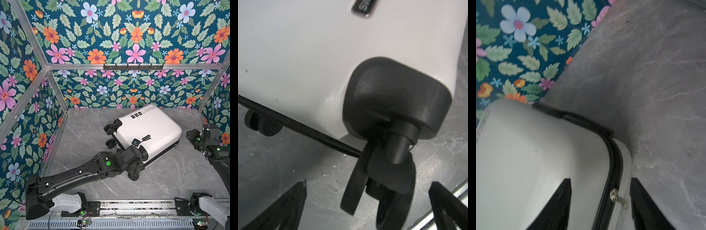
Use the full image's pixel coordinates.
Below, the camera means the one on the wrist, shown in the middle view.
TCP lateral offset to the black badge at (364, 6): 2 millimeters to the left
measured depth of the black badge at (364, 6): 93 millimeters
